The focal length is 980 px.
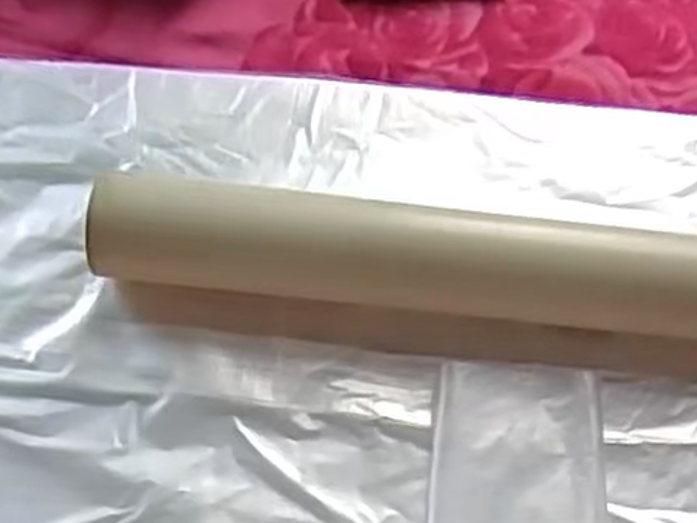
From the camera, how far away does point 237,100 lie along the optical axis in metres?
0.410

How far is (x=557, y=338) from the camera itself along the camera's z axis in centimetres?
36.3

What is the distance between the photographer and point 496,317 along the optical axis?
35.8cm

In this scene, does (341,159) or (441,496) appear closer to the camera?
(441,496)

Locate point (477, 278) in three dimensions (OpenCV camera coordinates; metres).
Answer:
(0.048, 0.006, 0.357)

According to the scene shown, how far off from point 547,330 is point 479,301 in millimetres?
29

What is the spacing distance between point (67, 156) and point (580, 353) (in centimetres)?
21.6

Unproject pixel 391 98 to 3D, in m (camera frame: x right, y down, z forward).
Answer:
(0.018, -0.068, 0.415)

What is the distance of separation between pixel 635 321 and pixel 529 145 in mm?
87

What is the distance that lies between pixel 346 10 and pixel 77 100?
0.122 metres

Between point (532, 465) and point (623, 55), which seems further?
point (623, 55)

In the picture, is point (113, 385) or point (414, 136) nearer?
point (113, 385)

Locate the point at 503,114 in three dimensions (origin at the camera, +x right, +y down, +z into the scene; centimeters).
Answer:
(6.6, -6.2, 41.2)

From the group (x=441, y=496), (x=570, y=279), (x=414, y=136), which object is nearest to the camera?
(x=441, y=496)

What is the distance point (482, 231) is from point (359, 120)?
0.079 metres

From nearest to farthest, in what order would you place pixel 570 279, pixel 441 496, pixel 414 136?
pixel 441 496
pixel 570 279
pixel 414 136

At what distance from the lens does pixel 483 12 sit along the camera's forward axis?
0.444 metres

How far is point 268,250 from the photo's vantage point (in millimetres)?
339

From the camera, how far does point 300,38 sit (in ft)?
1.430

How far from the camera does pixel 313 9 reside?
0.443 meters

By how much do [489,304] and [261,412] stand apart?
9.1 cm

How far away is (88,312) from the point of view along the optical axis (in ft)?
1.213

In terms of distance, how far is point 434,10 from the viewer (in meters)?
0.444
